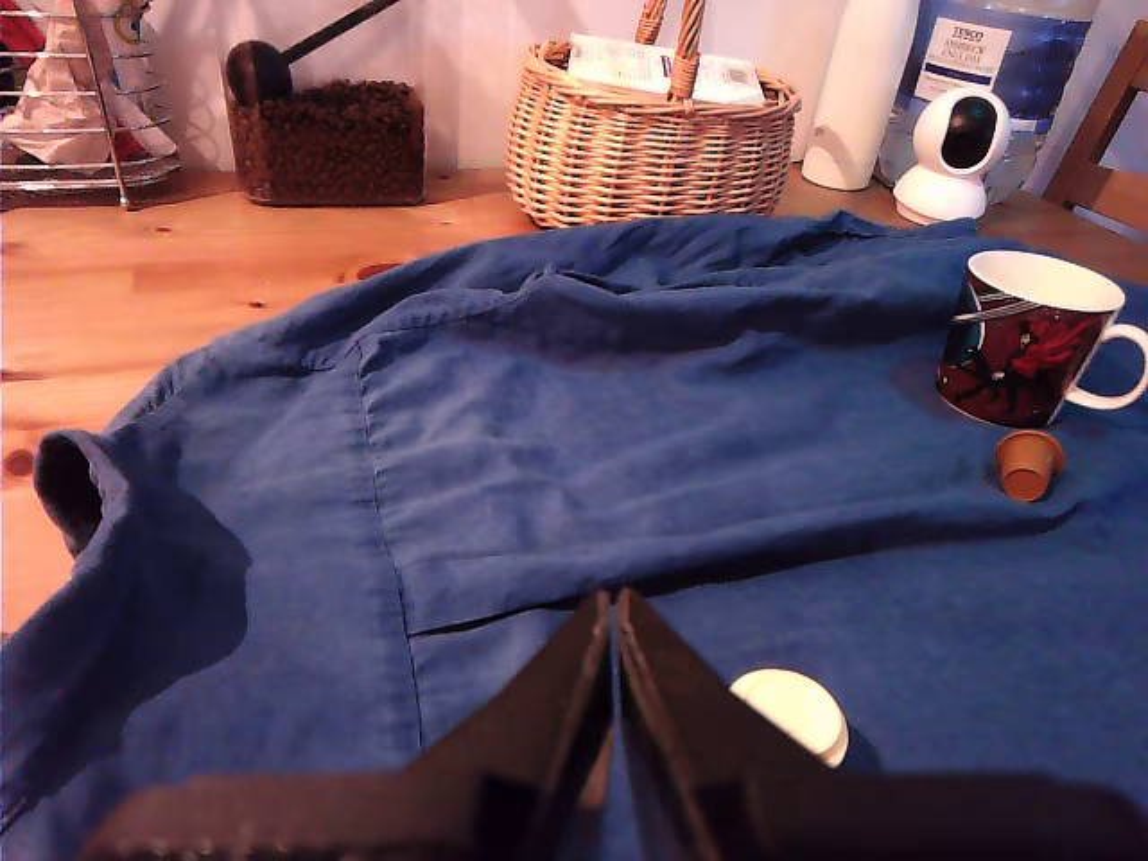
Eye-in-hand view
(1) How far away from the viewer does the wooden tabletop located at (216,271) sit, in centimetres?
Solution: The depth is 52.2 centimetres.
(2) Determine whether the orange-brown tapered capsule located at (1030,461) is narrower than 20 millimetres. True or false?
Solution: False
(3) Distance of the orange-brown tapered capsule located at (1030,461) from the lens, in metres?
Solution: 0.394 metres or so.
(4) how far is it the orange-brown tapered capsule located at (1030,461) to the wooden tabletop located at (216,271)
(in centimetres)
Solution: Approximately 48.4 centimetres.
